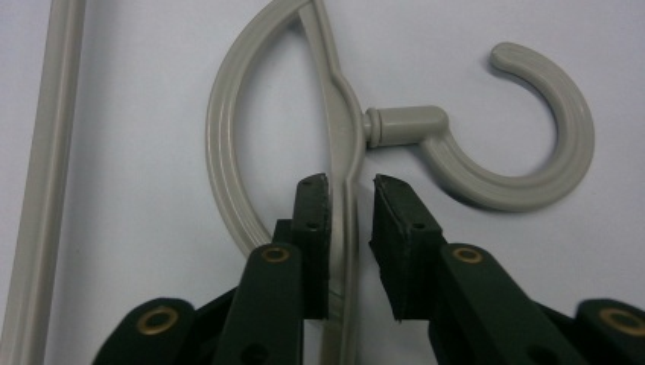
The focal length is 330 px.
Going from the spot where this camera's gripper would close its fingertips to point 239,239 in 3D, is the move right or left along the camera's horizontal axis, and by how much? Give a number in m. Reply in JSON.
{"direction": "left", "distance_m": 0.031}

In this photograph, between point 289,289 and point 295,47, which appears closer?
point 289,289

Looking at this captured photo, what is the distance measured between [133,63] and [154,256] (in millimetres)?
75

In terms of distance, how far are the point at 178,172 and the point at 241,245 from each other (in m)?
0.043

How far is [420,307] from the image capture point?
72 mm

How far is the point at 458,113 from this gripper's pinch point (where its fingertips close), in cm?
5.1

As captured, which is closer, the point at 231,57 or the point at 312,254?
the point at 312,254

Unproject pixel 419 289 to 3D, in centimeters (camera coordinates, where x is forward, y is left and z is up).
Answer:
(7.1, -2.1, -2.3)

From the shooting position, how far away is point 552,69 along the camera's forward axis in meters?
0.120

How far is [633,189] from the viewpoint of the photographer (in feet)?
0.363

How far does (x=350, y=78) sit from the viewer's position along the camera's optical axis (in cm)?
12.3

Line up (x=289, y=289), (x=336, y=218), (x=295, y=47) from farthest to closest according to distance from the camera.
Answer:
(x=295, y=47), (x=336, y=218), (x=289, y=289)

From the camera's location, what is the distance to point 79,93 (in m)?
0.123

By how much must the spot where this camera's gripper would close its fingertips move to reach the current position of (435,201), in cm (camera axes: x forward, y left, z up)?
(-1.6, -2.4, 0.1)

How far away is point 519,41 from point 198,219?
13.6cm

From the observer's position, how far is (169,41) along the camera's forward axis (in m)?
0.128

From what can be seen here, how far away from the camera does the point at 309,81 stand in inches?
4.21

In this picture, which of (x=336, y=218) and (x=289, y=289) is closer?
(x=289, y=289)

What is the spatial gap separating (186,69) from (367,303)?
0.105 meters

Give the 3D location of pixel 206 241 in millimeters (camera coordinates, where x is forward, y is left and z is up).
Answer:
(106, 37, -19)

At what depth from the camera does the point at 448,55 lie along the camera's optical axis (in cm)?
12.5

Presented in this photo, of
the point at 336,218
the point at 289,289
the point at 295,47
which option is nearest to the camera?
the point at 289,289

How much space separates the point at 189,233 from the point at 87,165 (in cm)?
4.5

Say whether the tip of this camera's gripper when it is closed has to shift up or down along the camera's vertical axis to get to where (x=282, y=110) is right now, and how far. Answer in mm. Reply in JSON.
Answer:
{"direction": "up", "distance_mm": 29}

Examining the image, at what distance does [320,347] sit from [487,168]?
80mm

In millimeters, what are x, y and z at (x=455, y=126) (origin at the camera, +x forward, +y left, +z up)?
(117, -47, 20)

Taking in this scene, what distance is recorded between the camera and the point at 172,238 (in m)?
0.109
